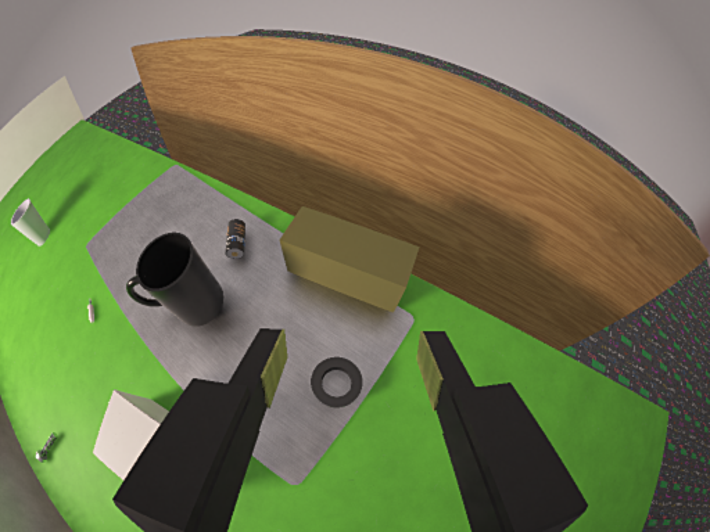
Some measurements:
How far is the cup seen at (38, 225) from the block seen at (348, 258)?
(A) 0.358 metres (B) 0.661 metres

B

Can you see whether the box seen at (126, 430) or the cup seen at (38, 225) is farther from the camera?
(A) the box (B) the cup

B

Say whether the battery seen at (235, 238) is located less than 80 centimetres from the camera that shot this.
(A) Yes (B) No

A

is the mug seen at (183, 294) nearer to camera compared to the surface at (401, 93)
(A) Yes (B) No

A

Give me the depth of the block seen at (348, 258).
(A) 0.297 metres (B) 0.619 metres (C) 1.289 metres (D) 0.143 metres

A

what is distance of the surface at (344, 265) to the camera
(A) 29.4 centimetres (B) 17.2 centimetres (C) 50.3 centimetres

A

